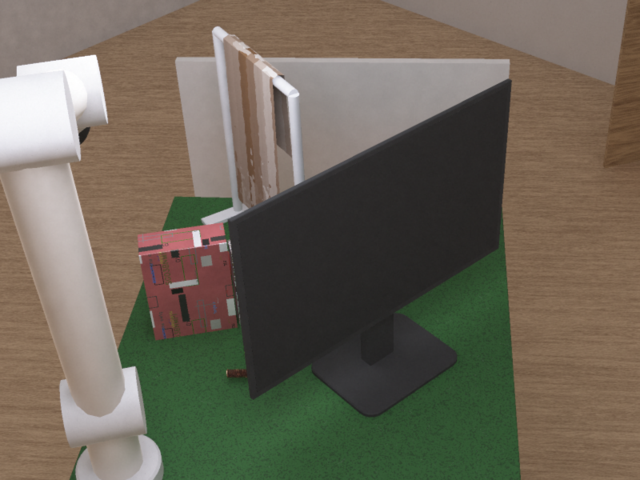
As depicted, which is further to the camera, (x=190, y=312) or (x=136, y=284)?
(x=136, y=284)

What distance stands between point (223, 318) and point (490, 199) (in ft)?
1.735

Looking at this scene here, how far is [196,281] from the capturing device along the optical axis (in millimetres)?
1791

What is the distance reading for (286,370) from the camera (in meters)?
1.596

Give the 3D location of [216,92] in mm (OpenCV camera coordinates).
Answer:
(-233, -332, 2278)

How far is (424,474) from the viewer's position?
62.37 inches

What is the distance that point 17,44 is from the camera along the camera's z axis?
14.094 ft

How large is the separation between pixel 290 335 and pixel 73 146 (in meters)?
0.579

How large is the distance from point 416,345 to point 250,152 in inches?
19.02

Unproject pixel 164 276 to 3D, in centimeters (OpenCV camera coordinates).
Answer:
(-27.2, 6.4, 177.2)

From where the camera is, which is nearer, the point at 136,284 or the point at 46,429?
the point at 46,429

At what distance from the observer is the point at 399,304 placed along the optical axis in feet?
5.637

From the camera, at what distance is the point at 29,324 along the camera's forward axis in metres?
3.089

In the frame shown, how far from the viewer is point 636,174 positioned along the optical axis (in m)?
3.576

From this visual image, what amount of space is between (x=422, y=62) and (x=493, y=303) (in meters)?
0.590

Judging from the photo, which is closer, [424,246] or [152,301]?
[424,246]

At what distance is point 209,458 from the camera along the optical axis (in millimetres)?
1631

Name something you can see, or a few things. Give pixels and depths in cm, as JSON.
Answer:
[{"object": "box", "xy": [187, 281], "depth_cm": 178.8}]
